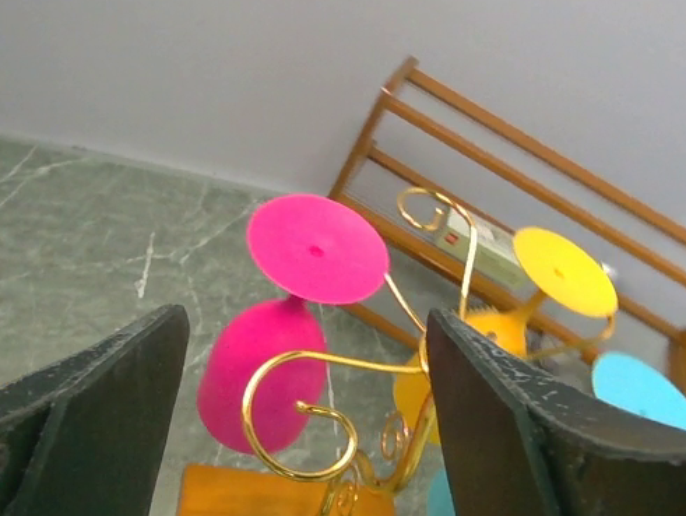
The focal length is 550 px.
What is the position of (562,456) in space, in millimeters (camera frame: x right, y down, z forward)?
(25, 22, 62)

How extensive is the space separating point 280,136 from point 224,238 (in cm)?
17.1

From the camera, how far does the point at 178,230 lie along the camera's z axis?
708 mm

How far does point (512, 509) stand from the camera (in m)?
0.08

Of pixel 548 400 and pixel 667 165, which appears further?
pixel 667 165

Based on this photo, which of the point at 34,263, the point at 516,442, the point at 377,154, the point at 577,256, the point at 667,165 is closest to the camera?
the point at 516,442

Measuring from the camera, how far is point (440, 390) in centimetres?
12.9

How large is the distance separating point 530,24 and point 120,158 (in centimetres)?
57.5

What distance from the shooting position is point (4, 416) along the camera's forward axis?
0.245ft

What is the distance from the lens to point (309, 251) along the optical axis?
28.0 centimetres

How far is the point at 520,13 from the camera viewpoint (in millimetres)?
685

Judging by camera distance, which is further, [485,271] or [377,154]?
[377,154]

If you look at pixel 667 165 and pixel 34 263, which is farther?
pixel 667 165

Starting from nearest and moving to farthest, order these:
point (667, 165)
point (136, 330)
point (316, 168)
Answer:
point (136, 330)
point (316, 168)
point (667, 165)

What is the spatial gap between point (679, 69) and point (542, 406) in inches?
34.07

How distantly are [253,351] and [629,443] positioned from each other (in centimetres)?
26.9

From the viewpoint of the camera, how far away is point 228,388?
0.33 meters

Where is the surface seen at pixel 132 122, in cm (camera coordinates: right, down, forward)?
(-28.7, -18.4, 73.1)

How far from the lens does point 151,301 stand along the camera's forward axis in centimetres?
62.1

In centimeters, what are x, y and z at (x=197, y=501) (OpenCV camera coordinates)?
(-13.0, 21.7, 48.4)

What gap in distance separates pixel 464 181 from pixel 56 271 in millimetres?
560

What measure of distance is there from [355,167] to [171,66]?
0.28 meters

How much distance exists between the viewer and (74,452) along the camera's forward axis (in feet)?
0.27
